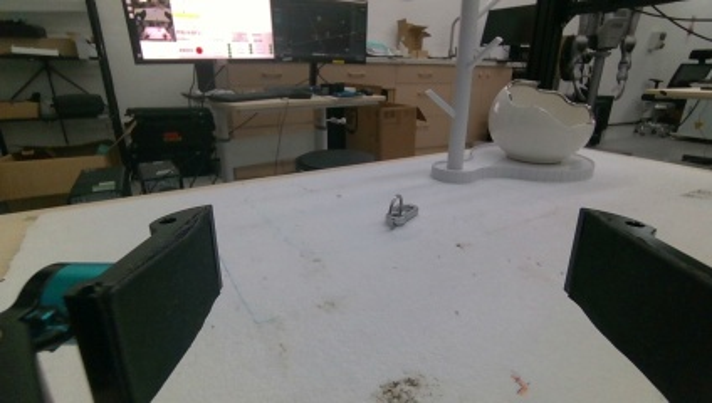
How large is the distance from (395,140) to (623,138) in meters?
3.874

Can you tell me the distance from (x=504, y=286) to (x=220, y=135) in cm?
172.4

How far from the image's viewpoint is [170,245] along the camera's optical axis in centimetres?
7.2

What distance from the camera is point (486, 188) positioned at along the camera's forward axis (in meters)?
0.443

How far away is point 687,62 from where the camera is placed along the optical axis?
466.0 centimetres

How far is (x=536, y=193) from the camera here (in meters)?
0.429

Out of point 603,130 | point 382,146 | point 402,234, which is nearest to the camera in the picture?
point 402,234

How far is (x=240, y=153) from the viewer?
193.5 centimetres

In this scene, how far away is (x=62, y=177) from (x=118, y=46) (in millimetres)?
990

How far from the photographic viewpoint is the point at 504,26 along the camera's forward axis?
3375mm

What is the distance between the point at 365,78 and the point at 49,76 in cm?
211.3

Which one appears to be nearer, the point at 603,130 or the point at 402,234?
the point at 402,234

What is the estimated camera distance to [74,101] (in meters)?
2.322

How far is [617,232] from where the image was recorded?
79 millimetres

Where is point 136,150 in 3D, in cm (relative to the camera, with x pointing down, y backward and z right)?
(-30.0, -210.9, -127.7)

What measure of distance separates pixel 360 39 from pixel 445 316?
2034 millimetres

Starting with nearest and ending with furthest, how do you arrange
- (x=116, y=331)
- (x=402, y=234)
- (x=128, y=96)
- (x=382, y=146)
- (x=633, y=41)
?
(x=116, y=331), (x=402, y=234), (x=382, y=146), (x=128, y=96), (x=633, y=41)

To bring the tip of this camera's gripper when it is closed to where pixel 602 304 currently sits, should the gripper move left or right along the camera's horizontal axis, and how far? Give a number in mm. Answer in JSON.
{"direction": "right", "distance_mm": 46}

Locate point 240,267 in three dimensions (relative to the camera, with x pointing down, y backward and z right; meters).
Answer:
(0.047, -0.259, -0.082)

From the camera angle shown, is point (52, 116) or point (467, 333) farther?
point (52, 116)

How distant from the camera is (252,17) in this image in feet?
5.316

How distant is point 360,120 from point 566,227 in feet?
6.773

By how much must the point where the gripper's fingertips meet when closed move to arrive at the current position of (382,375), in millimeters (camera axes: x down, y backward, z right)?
(73, -55, 2)

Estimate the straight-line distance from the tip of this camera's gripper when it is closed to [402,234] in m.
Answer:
0.205

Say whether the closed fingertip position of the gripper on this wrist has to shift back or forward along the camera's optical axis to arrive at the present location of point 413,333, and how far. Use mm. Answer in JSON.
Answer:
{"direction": "forward", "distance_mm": 82}

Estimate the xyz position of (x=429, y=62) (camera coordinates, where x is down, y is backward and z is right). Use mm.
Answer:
(-1158, -3034, 608)

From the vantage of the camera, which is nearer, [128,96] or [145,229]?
[145,229]
